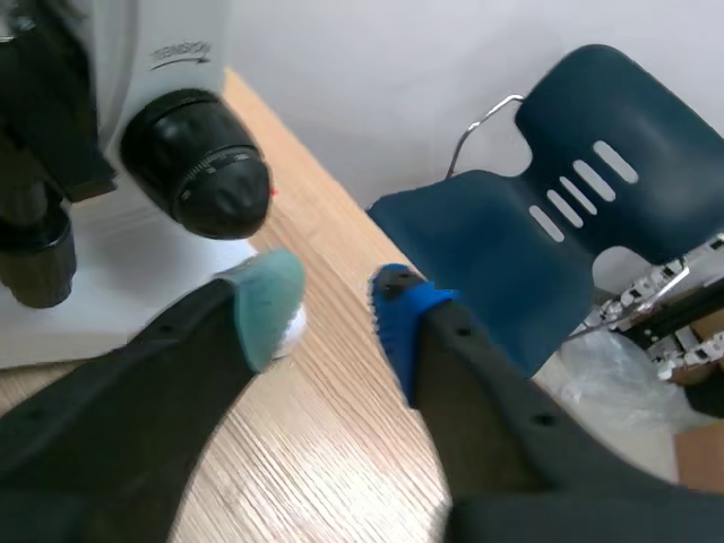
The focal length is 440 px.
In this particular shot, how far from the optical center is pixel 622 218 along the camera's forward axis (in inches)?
36.57

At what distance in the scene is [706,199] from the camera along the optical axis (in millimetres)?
807

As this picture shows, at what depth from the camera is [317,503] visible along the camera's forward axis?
26.1 cm

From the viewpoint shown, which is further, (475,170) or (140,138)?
(475,170)

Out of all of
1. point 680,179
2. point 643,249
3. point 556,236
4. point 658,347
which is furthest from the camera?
point 658,347

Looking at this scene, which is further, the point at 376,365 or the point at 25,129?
the point at 376,365

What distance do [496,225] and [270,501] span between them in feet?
2.82

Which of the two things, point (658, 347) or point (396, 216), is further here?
point (658, 347)

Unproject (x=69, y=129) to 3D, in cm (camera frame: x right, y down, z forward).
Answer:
(-8.2, -3.8, 11.9)

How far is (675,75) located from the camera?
1.07 metres

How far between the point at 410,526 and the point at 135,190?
0.834 ft

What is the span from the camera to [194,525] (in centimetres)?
23.0

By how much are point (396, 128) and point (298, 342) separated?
900 mm

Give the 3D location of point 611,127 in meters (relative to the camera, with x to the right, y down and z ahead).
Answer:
(0.487, -0.285, 0.880)

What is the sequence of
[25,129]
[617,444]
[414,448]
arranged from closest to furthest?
[25,129] → [414,448] → [617,444]

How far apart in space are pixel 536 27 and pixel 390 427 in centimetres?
94.7

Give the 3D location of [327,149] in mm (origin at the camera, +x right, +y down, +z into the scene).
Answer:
(-107, -306, 1136)

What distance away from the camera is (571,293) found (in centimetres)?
97.9

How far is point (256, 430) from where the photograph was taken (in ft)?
0.89

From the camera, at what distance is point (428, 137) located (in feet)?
3.76

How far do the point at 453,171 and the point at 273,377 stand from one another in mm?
904

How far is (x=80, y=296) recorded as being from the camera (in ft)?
0.70

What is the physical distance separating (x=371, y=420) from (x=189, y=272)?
0.16 meters
